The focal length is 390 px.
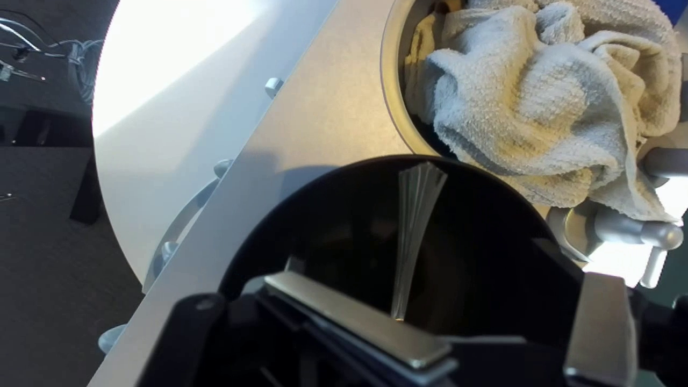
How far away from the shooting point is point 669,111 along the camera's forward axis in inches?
9.74

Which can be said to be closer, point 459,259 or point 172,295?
point 459,259

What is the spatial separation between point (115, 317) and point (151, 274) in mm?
1296

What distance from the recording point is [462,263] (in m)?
0.216

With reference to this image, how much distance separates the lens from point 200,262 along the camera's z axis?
0.245 meters

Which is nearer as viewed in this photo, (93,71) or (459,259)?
(459,259)

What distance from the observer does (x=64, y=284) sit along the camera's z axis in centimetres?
136.9

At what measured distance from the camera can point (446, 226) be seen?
205mm

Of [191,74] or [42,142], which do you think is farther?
[42,142]

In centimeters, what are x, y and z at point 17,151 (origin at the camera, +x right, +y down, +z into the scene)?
(-105.9, -14.4, 127.5)

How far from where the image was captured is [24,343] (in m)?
1.378

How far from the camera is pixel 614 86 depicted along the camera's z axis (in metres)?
0.199

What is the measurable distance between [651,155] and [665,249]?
6.5 cm

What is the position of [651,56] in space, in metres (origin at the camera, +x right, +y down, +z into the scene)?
(0.179, -0.082, 0.232)

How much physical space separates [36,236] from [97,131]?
0.966 meters

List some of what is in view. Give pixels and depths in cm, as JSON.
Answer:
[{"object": "round sink", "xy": [390, 64], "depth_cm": 25.0}]

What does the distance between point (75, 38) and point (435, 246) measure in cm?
144.7

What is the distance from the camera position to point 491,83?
0.220m
